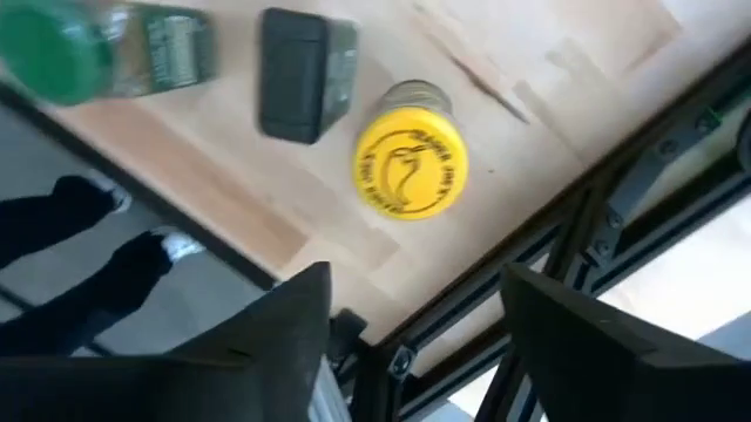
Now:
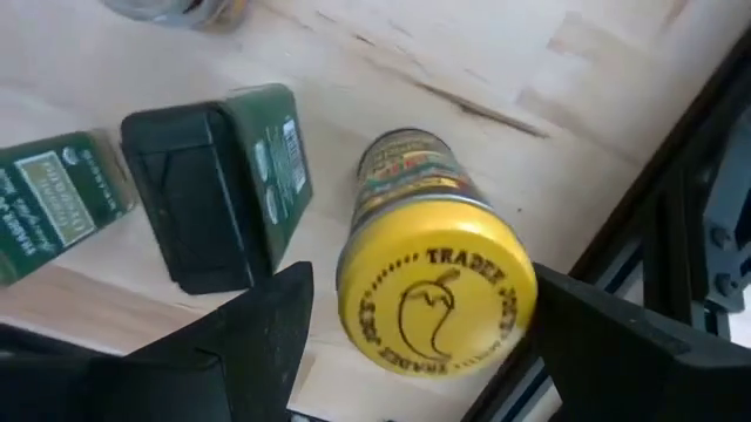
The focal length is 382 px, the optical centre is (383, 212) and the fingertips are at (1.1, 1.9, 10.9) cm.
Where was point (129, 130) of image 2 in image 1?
[270, 16]
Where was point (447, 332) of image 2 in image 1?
[410, 185]
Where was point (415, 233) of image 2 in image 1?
[409, 118]
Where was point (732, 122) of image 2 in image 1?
[646, 147]
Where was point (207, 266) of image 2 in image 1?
[282, 119]
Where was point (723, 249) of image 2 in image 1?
[611, 226]
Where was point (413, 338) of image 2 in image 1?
[391, 182]
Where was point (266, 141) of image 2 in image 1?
[339, 54]
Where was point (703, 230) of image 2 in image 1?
[602, 212]
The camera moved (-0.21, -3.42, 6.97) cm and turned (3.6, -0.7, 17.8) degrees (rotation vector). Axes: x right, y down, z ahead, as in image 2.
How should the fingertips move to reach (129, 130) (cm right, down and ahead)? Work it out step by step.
Same point in image 1: (270, 16)
Lens distortion: small
With the camera's turn undone = (270, 16) rotated by (-3.6, 0.7, -17.8) degrees = (229, 87)
Parallax in x = 229 - 129 = 100 px
Pixels from centre = 229 - 383 = -154 px
Depth = (focal length × move right - pixels from centre × move ahead) / parallax = (382 × (-0.21) - (-154) × 6.97) / 100 = (-80.22 - (-1073.38)) / 100 = 993.16 / 100 = 9.9 cm
Right of the camera = (x - centre x) × depth / focal length = (129 - 383) × 9.9 / 382 = -6.6 cm
Down from the camera = (y - centre y) × depth / focal length = (130 - 212) × 9.9 / 382 = -2.1 cm
Offset = (right, down, depth) - fingertips = (-6.6, -2.1, 9.9) - (1.1, 1.9, 10.9) = (-7.7, -4.0, -1.0) cm
Between the fingers? no
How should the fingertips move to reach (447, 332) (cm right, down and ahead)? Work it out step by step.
Same point in image 1: (410, 185)
Lens distortion: small
With the camera's turn undone = (410, 185) rotated by (-3.6, 0.7, -17.8) degrees = (409, 201)
Parallax in y = 201 - 332 = -131 px
Pixels from centre = 201 - 212 = -11 px
Depth = (focal length × move down - pixels from centre × move ahead) / parallax = (382 × (-3.42) - (-11) × 6.97) / (-131) = (-1306.44 - (-76.67)) / (-131) = -1229.77 / (-131) = 9.4 cm
Right of the camera = (x - centre x) × depth / focal length = (447 - 383) × 9.4 / 382 = 1.6 cm
Down from the camera = (y - centre y) × depth / focal length = (332 - 212) × 9.4 / 382 = 3.0 cm
Offset = (right, down, depth) - fingertips = (1.6, 3.0, 9.4) - (1.1, 1.9, 10.9) = (0.5, 1.1, -1.5) cm
Between the fingers? yes
